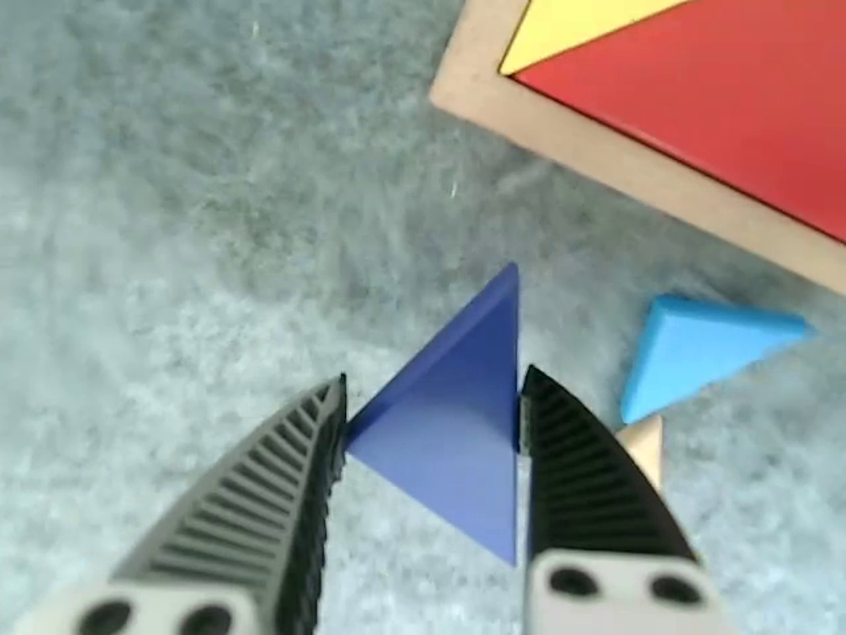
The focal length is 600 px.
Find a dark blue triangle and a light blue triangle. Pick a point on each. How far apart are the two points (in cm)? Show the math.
Dark blue triangle: pixel (450, 422), depth ≈ 11.8 cm
Light blue triangle: pixel (699, 351), depth ≈ 14.3 cm
Difference across the image ≈ 6.2 cm
Depth difference = 14.3 − 11.8 = 2.5 cm
Distance = √(difference across the image² + depth difference²) = √(6.2² + 2.5²) = 6.7 cm
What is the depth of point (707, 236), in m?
0.138
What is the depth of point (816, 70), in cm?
11.3
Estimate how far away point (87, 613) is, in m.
0.069
